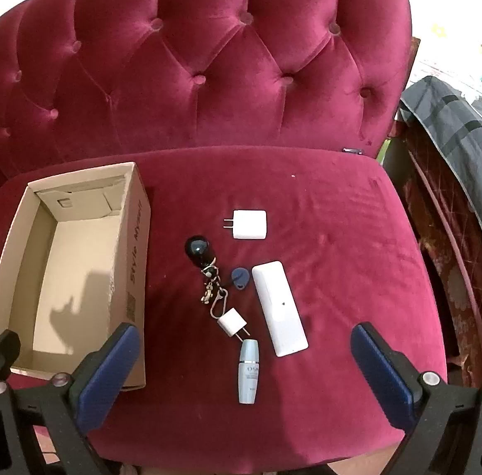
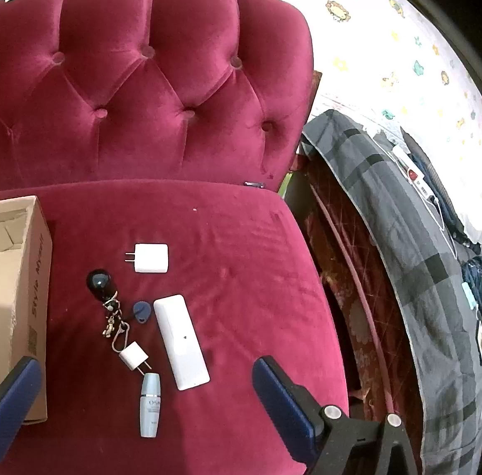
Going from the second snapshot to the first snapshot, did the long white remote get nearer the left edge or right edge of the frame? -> Right edge.
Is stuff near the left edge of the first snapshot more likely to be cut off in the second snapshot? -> Yes.
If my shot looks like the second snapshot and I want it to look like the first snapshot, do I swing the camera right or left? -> Left.
